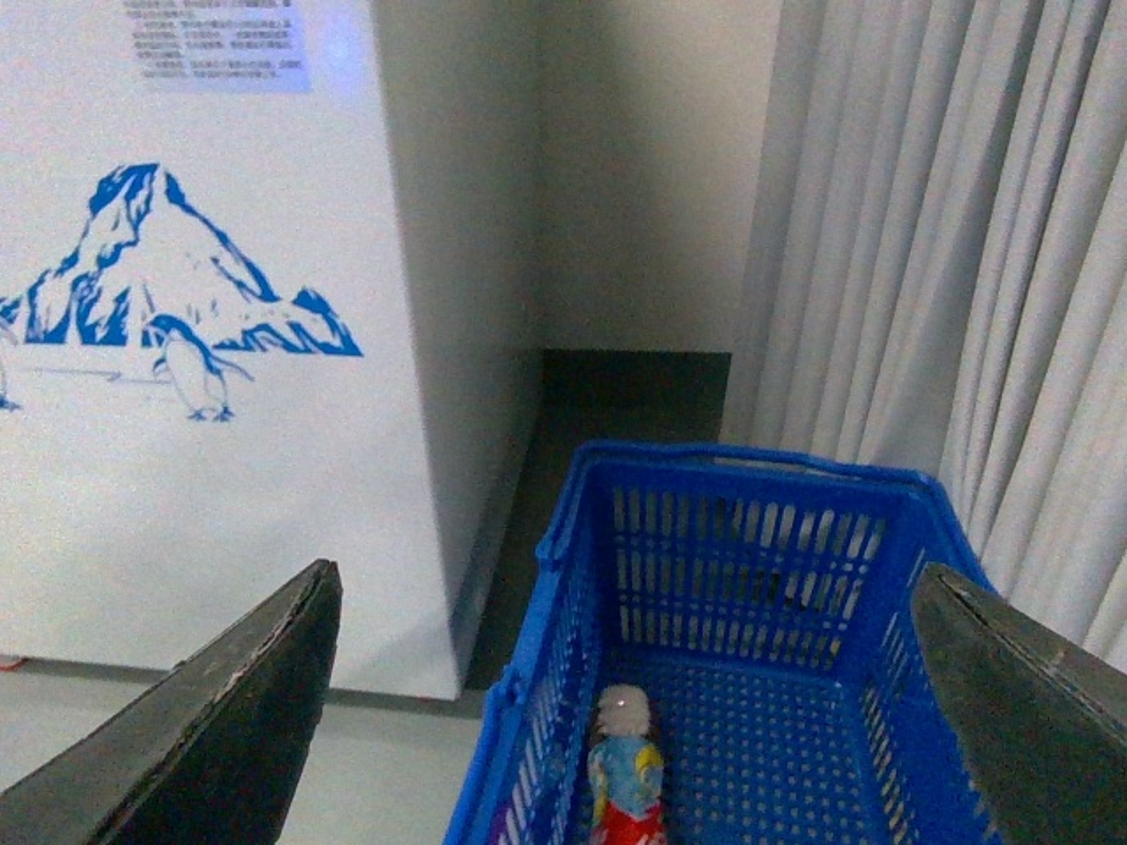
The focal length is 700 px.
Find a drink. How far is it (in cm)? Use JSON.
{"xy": [622, 773], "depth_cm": 58.6}
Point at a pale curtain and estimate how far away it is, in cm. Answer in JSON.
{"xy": [951, 263], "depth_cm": 49.1}
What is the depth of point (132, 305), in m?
0.43
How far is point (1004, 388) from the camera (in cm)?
47.9
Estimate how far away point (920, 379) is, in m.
0.56
